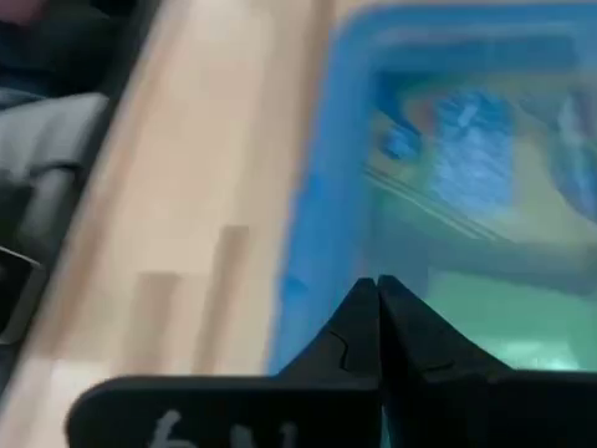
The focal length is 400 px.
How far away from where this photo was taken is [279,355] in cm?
17.5

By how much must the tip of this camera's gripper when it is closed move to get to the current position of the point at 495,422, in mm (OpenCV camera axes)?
(0, 1, -69)

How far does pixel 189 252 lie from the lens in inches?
8.63

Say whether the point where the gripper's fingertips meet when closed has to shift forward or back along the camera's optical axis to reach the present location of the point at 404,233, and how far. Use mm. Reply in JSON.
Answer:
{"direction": "forward", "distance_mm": 71}

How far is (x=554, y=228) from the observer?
160mm

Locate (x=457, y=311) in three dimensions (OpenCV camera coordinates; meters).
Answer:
(0.064, 0.036, 0.157)

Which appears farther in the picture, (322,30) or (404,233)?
(322,30)

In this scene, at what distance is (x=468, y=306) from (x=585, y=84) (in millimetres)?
125

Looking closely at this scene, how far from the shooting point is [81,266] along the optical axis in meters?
0.235

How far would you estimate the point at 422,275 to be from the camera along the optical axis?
167 millimetres

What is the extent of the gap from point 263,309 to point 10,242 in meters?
0.144

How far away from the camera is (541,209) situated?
0.165 metres

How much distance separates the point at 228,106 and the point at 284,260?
0.116 m

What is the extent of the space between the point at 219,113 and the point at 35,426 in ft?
0.625

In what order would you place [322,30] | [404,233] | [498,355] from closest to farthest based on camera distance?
[498,355], [404,233], [322,30]

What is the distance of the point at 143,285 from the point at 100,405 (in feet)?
0.641

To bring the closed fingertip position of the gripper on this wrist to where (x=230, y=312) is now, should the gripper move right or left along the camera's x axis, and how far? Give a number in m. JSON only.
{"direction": "left", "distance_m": 0.053}

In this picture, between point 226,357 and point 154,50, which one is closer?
point 226,357

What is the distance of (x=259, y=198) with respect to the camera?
0.222 m

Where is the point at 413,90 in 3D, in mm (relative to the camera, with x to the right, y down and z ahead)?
(61, -71, 209)

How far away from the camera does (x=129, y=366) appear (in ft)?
0.660

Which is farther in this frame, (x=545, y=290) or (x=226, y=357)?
(x=226, y=357)

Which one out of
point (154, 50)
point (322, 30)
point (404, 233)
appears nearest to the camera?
point (404, 233)

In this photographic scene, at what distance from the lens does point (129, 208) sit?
0.244m

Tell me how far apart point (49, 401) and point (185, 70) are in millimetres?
214

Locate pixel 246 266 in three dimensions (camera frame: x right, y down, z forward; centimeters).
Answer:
(-2.6, 2.2, 20.7)

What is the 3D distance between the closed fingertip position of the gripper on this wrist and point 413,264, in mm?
70
